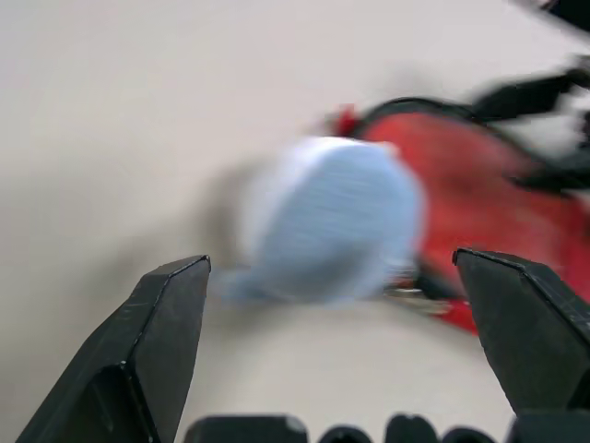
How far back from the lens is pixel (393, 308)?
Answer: 7.0 inches or so.
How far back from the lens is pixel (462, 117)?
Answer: 10.6 inches or so.
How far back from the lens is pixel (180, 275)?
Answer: 3.2 inches or so.
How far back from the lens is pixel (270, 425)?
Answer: 2.2 inches or so.
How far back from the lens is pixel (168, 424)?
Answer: 2.7 inches or so.
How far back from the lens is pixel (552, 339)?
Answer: 2.6 inches or so.
